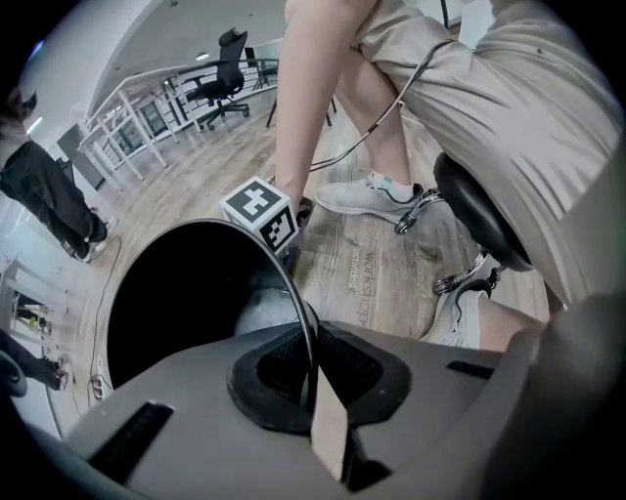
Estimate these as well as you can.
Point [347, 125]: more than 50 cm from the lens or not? yes
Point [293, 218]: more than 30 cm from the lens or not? no
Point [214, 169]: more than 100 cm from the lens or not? no
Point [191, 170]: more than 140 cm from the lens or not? no
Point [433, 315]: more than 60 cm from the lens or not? no
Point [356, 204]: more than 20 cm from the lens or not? yes
